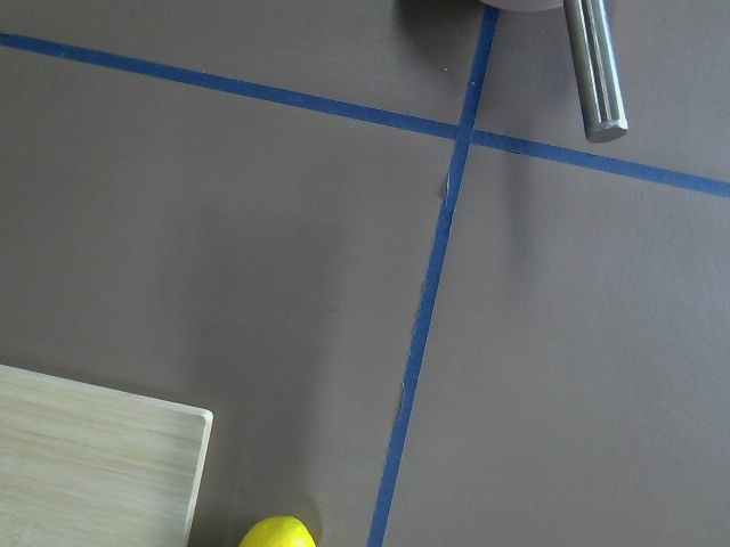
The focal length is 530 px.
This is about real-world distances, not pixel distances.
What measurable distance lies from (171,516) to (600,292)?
33.7 centimetres

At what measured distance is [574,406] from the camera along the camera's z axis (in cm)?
36.8

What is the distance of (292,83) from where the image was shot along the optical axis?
0.374 meters

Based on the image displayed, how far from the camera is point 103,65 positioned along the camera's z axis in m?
0.376

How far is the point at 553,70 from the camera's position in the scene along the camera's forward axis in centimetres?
37.2

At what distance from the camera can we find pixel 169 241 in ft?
1.225

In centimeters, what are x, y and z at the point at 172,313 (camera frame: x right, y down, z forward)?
(-13.7, 3.0, 37.2)

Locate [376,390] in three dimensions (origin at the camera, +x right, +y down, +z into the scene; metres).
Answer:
(0.007, 0.083, 0.370)

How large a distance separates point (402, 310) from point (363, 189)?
8.9 cm

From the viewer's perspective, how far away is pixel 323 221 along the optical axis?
372 millimetres

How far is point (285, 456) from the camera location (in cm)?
37.0

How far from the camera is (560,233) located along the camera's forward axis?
1.214 ft

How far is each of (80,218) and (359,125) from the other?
0.685 feet

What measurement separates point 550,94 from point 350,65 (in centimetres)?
14.2

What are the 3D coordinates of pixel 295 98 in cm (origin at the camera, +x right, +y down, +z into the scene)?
(-5.0, -12.3, 37.3)

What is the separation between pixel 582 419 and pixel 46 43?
465mm

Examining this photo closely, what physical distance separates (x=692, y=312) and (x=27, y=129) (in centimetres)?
48.8

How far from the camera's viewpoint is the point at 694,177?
0.370 metres
